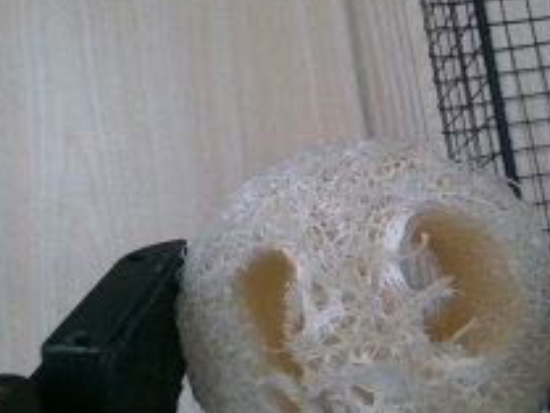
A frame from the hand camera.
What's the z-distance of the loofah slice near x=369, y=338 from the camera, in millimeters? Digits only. 77
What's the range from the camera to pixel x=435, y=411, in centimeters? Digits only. 7.5
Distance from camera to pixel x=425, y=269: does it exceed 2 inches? Yes.
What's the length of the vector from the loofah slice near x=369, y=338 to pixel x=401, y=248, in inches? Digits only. 0.5
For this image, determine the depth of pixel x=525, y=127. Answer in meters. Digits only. 0.269
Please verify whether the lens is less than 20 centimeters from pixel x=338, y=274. Yes.
